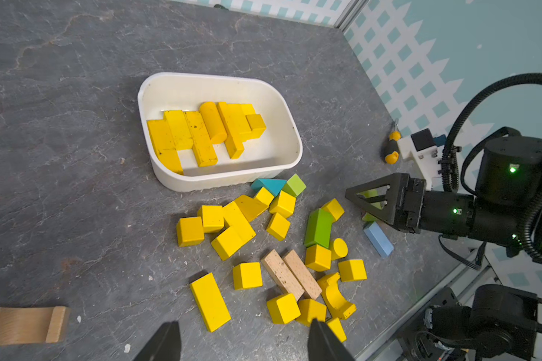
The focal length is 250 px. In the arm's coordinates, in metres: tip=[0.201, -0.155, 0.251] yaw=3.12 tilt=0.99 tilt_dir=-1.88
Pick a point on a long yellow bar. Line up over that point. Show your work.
Long yellow bar: at (211, 302)
Spot straight below the gripper: (161, 332)
Offset right in the image ≈ 0.054 m
Offset up in the image ≈ 0.031 m
Image right, in the arm's axes = (cos(yaw), sin(yaw)) = (cos(3.12), sin(3.12)) = (-1.000, 0.022)
Image up, in the arm's axes = (-sin(yaw), cos(yaw)) = (-0.022, -1.000)
Move = offset right * image right + offset up * image up = 0.054 * (-1.000, 0.022) + 0.031 * (-0.022, -1.000) = (-0.055, -0.030) m
Target = tip + move = (0.201, -0.155) + (-0.055, -0.030) = (0.146, -0.185) m
Length of the move = sqrt((-0.055)^2 + (-0.030)^2) = 0.063 m
Already lined up (within 0.02 m)? 0.063 >= 0.02, so no
